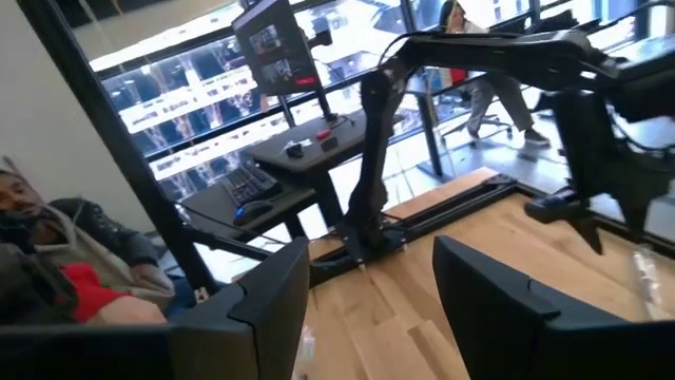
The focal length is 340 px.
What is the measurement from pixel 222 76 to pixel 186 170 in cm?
102.0

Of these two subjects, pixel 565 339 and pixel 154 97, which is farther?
pixel 154 97

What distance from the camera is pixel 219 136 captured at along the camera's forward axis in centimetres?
347.1

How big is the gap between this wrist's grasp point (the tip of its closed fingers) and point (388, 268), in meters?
0.629

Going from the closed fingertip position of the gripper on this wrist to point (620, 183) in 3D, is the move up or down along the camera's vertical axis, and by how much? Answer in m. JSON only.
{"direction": "up", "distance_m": 0.025}

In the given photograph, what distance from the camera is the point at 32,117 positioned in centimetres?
252.2

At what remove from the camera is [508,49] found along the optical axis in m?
0.417

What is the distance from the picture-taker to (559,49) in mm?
377

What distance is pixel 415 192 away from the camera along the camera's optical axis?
108.99 inches

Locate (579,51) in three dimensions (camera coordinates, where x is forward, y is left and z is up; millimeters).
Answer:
(373, -260, 153)

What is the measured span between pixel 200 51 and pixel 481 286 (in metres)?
3.674

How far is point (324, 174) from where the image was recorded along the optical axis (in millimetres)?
1088

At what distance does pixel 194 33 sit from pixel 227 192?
251.8cm

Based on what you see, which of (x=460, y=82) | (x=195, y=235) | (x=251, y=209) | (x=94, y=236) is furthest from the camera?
(x=460, y=82)

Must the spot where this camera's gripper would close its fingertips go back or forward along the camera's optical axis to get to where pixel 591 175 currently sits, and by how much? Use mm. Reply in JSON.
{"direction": "forward", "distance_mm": 293}

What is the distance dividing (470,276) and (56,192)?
344.7cm

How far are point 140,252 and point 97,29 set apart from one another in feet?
8.496

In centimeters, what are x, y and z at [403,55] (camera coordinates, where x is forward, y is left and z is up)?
(51.6, -8.9, 20.3)

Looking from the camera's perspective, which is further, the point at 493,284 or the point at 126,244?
the point at 126,244

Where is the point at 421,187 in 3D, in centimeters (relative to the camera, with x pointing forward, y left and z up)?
(280.1, -63.0, 1.6)

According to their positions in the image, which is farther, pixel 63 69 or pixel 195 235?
pixel 195 235

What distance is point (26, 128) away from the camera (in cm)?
251.4

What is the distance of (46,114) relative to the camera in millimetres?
2561

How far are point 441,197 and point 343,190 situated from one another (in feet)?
1.247

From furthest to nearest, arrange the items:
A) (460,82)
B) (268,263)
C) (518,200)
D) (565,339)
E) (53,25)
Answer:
(460,82), (518,200), (53,25), (268,263), (565,339)

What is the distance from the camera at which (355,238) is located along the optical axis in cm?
80.9

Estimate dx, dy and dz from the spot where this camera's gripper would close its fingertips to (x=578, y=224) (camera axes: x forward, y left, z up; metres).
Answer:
(0.316, -0.284, -0.026)
